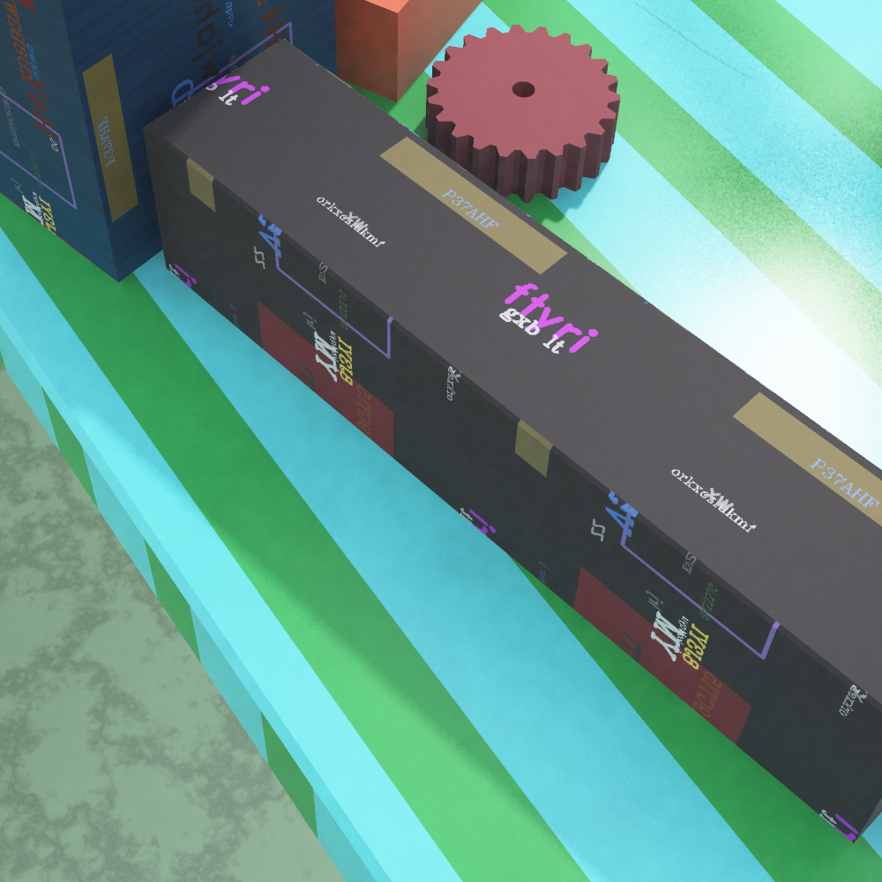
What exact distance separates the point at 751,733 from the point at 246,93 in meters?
0.17

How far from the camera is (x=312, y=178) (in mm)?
343

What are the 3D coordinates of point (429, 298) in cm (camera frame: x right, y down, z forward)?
(-0.2, -2.8, 32.5)

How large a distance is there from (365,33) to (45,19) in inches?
4.11

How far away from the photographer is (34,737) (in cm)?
129.6

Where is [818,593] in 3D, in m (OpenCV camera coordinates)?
(0.066, 0.027, 0.288)

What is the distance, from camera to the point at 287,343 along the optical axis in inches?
14.29

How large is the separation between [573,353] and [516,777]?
0.08 meters

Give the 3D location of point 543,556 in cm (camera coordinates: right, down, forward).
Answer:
(2.1, 2.3, 33.3)

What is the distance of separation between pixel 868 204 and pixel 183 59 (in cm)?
17.1

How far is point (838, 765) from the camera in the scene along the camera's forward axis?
11.68 inches

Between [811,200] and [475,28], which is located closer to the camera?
[811,200]

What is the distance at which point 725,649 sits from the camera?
0.990ft

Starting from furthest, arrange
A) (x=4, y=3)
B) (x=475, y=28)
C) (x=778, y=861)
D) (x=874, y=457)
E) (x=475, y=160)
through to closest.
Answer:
(x=475, y=28), (x=475, y=160), (x=874, y=457), (x=4, y=3), (x=778, y=861)

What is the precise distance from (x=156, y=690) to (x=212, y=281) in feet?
3.26

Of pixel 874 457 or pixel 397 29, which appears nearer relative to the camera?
pixel 874 457

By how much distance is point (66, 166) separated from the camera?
0.36 metres

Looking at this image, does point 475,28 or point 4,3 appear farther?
point 475,28

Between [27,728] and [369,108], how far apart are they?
1.04m

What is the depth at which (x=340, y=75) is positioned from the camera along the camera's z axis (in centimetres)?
42.7

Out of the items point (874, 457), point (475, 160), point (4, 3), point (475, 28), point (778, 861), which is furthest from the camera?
point (475, 28)

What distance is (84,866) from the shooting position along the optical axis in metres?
1.24

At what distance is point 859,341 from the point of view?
382 millimetres
